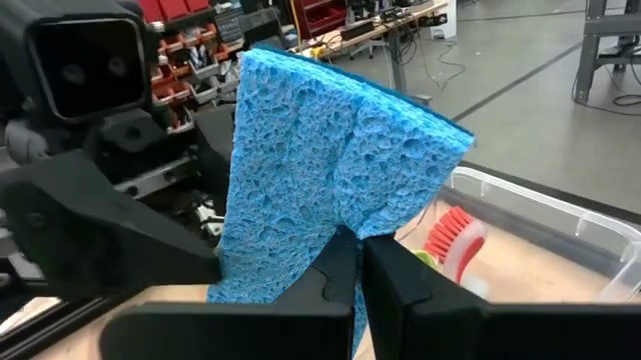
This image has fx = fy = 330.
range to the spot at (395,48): 284.3cm
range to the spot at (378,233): 9.4cm
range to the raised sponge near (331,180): 9.8cm
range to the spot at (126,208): 11.7cm
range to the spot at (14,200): 11.1cm
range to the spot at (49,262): 12.0cm
